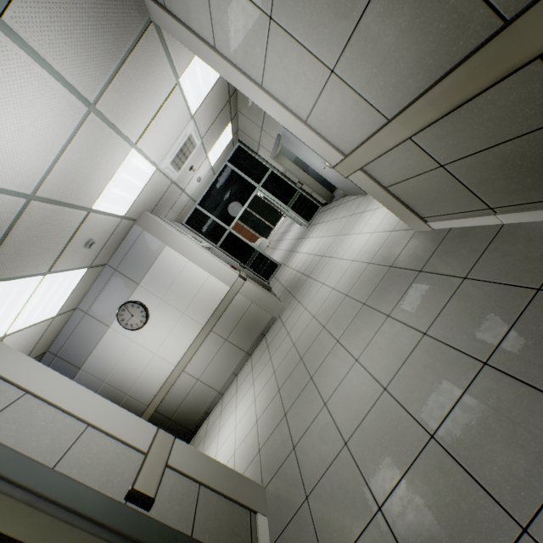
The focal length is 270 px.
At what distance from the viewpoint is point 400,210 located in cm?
276

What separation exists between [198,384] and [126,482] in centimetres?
384

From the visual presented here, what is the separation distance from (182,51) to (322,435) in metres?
4.30

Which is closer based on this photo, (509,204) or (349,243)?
(509,204)

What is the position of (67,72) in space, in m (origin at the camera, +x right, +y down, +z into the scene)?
(-1.56, -1.52, 2.08)

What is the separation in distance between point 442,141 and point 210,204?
24.4 feet

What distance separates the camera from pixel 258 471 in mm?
2795

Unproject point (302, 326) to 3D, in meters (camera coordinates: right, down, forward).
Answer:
(0.47, 0.83, 4.14)

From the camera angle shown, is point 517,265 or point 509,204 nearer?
point 517,265

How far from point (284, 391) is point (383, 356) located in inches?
61.6

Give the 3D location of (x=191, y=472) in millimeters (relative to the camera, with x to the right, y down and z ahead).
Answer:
(-647, 1618, 2189)

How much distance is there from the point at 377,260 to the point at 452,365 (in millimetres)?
1799

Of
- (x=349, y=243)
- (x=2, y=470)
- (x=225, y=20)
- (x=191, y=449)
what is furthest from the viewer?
(x=349, y=243)

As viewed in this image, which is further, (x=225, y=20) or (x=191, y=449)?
(x=191, y=449)

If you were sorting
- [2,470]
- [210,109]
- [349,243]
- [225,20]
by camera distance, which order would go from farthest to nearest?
[210,109]
[349,243]
[225,20]
[2,470]

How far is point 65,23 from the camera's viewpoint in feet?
6.08

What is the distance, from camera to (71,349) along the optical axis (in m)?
5.20

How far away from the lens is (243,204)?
850cm

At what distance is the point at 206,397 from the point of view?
558 centimetres

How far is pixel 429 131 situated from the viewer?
5.50 feet

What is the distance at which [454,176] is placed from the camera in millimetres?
1898

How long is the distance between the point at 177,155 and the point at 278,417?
14.4 ft

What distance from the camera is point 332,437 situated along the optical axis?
2.18 meters
